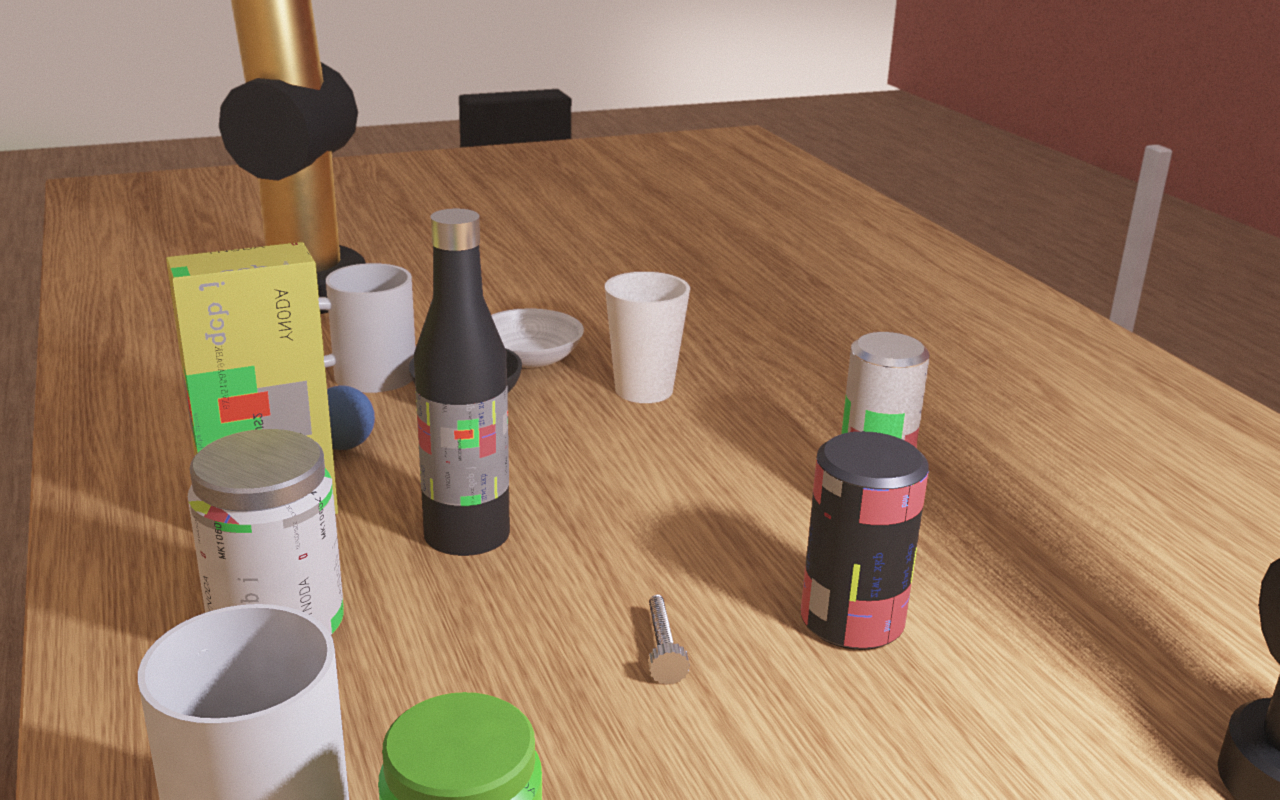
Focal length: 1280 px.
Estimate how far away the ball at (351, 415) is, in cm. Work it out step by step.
Real size ≈ 4.7 cm
Edges: (349, 386), (354, 447)
Apparent size = √((354 - 349)² + (447 - 386)²) = 61 px
Depth = focal length · real size / apparent size = 1280 · 4.7 / 61 = 98.6 cm
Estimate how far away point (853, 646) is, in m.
0.781
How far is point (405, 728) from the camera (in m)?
0.552
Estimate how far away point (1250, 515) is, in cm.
94.5
